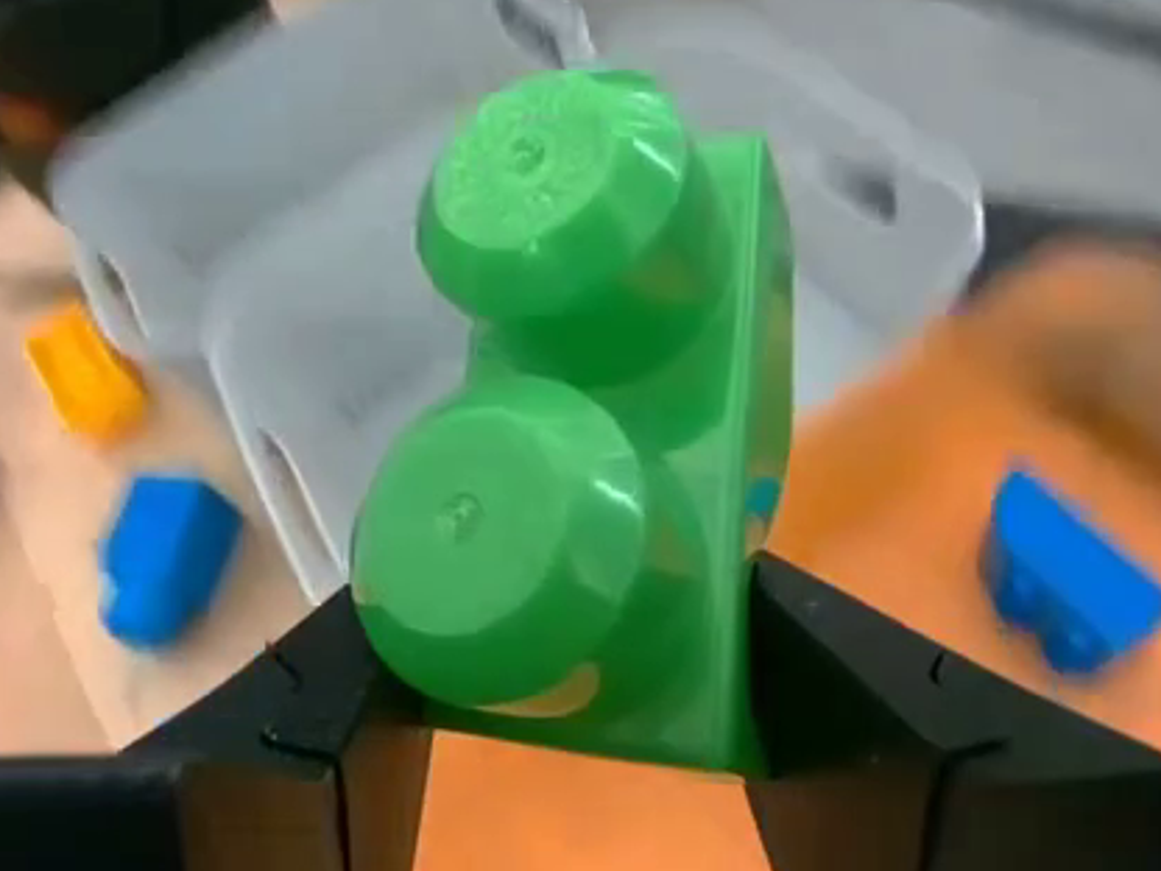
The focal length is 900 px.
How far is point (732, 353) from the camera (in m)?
0.090
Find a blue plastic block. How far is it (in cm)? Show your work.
Position in the image: (1075, 593)
Opposite edges: (1019, 627), (1100, 534)
Apparent size = √((1100 − 1019)² + (627 − 534)²) = 123 px
True size ≈ 3.1 cm
Depth = focal length × true size / apparent size = 900 × 3.1 / 123 = 22.7 cm
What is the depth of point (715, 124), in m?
0.313
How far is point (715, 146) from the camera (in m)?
0.103
